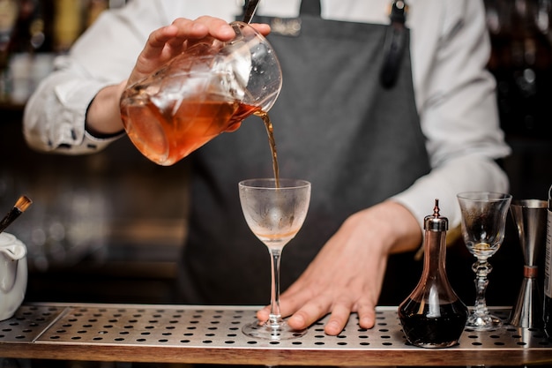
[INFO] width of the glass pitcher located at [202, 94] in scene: 3.0in
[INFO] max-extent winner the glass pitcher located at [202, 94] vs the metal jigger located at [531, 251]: The glass pitcher
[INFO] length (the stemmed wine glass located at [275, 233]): 5.9in
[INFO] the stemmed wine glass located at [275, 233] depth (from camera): 42.7in
